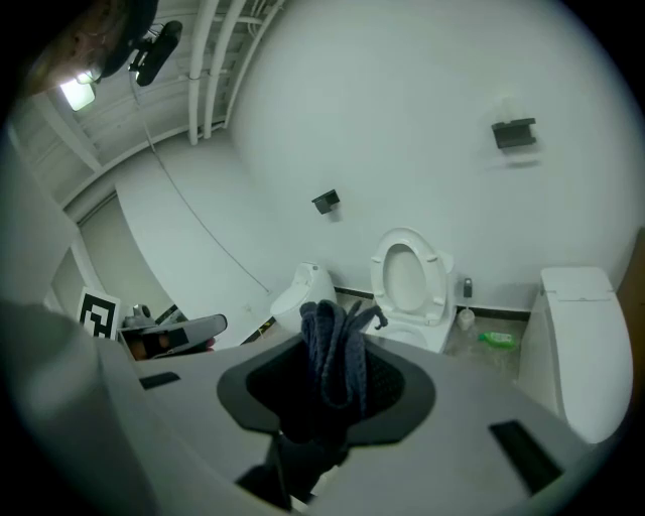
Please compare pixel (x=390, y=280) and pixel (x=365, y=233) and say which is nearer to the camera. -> Should be pixel (x=390, y=280).
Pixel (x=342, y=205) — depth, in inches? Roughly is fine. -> Pixel (x=342, y=205) sits about 43 inches away.
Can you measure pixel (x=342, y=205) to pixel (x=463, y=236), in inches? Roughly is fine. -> approx 31 inches
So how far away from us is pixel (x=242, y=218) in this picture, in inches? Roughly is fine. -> I'd say 67 inches.
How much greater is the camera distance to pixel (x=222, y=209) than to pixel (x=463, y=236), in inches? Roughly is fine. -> By about 36 inches.
